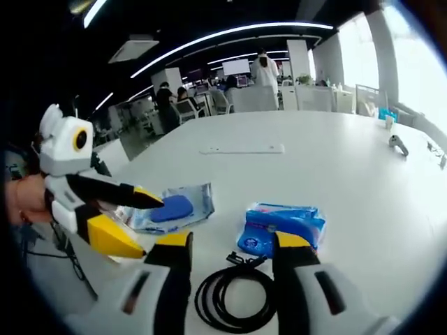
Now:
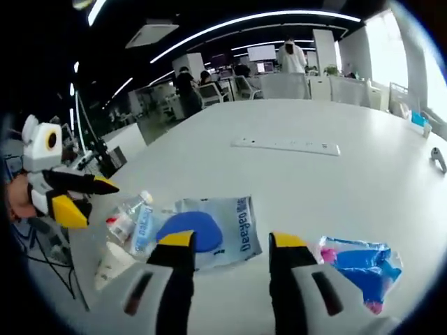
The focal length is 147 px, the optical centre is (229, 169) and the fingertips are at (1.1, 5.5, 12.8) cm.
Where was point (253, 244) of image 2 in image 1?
[210, 207]
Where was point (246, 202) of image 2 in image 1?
[207, 186]
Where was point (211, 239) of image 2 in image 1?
[185, 209]
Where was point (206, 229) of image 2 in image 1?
[182, 205]
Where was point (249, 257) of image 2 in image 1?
[208, 215]
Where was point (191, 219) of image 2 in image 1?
[172, 200]
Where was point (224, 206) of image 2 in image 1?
[194, 190]
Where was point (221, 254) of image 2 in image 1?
[191, 217]
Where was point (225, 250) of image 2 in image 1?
[194, 214]
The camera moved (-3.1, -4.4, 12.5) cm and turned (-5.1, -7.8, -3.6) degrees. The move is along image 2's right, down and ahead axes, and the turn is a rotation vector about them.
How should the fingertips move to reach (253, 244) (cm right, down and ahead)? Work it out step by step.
In image 1: (210, 207)
Lens distortion: too large to triangulate
Estimated depth: about 16.0 cm
Right of the camera: about 2.9 cm
Down from the camera: about 9.1 cm
From the fingertips = (right, down, depth) - fingertips = (2.9, 9.1, 16.0) - (1.1, 5.5, 12.8) = (1.8, 3.6, 3.2) cm
Between the fingers? no
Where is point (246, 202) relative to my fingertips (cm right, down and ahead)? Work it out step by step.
In image 1: (207, 186)
Lens distortion: small
Without the rotation = (207, 186) rotated by (5.1, 7.8, 3.6) degrees = (227, 172)
Shift in y = 172 - 202 = -30 px
Pixels from centre = 172 - 169 = 3 px
Depth = (focal length * move down - pixels from centre * move ahead) / shift = (147 * (-4.4) - 3 * 12.5) / (-30) = (-646.8 - 37.5) / (-30) = -684.3 / (-30) = 22.8 cm
Right of the camera = (x - centre x) * depth / focal length = (246 - 229) * 22.8 / 147 = 2.6 cm
Down from the camera = (y - centre y) * depth / focal length = (202 - 169) * 22.8 / 147 = 5.1 cm
From the fingertips = (right, down, depth) - fingertips = (2.6, 5.1, 22.8) - (1.1, 5.5, 12.8) = (1.5, -0.4, 10.0) cm
Between the fingers? no
